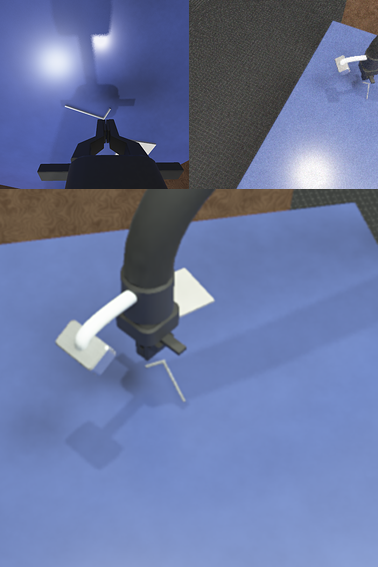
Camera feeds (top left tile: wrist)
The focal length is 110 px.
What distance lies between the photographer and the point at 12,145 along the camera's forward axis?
0.667ft

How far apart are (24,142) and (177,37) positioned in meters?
0.276

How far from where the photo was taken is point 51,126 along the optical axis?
0.180 m

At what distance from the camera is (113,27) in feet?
0.363

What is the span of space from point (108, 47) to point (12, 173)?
0.338 meters

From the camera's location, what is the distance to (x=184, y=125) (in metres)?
0.181

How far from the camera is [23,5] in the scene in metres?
0.102

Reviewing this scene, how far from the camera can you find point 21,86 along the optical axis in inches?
5.65

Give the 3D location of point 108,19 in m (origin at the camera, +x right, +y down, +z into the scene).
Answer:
(0.015, -0.075, 0.107)

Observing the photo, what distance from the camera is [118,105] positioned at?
0.522 ft

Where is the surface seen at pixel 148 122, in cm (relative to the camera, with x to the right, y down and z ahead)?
(9.1, 4.7, 17.7)

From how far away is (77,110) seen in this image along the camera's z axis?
0.159 meters

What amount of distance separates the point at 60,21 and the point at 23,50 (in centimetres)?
5.3

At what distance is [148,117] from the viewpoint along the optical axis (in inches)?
6.74

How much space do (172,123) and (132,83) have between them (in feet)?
0.357

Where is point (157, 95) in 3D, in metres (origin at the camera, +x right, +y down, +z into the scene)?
(0.090, 0.002, 0.151)
